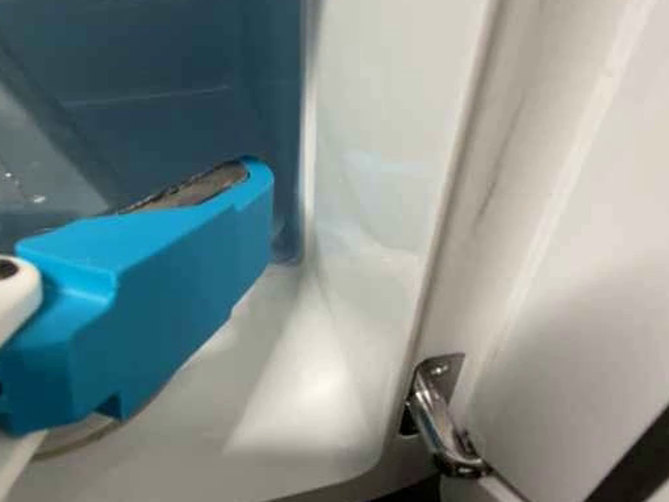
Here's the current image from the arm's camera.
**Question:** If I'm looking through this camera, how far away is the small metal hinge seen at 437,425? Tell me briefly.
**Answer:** Around 12.8 cm.

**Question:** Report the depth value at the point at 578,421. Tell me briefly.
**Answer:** Approximately 10.2 cm.

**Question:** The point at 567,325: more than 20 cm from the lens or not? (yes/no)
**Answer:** No

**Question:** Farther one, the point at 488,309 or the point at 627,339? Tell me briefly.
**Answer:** I'd go with the point at 488,309.

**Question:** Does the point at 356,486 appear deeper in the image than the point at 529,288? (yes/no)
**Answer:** Yes

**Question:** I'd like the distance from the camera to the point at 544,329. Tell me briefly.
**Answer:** The depth is 10.0 cm.

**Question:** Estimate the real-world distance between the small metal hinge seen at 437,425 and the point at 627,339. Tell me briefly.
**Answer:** Approximately 5.3 cm.

